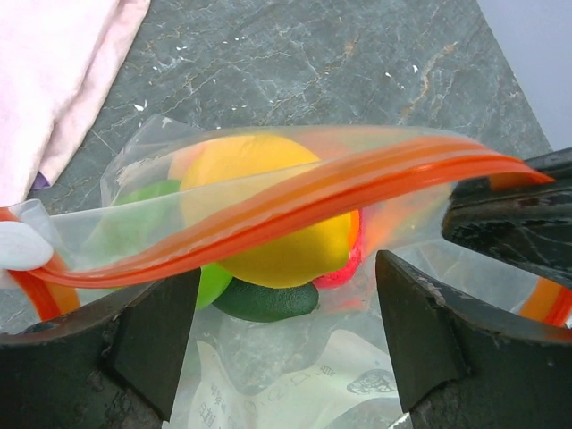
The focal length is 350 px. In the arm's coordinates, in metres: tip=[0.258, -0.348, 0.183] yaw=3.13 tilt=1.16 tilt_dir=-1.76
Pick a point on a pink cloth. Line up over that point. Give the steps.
Pink cloth: at (64, 48)
Spot straight below the gripper: (216, 281)
Gap right in the image ~ -0.129 m
Gap up in the image ~ 0.172 m
Image right, in the arm's axes = (cos(yaw), sin(yaw)) = (cos(3.13), sin(3.13)) = (-1.000, 0.012)
Image up, in the arm's axes = (-sin(yaw), cos(yaw)) = (-0.012, -1.000)
Move = gap right * image right + gap up * image up = -0.129 * (-1.000, 0.012) + 0.172 * (-0.012, -1.000) = (0.127, -0.174) m
Goal = tip + move = (0.258, -0.348) + (0.127, -0.174) = (0.385, -0.522) m
Distance to move = sqrt(0.127**2 + (-0.174)**2) = 0.215 m
Lined up to begin with (within 0.02 m)? 0.215 >= 0.02, so no
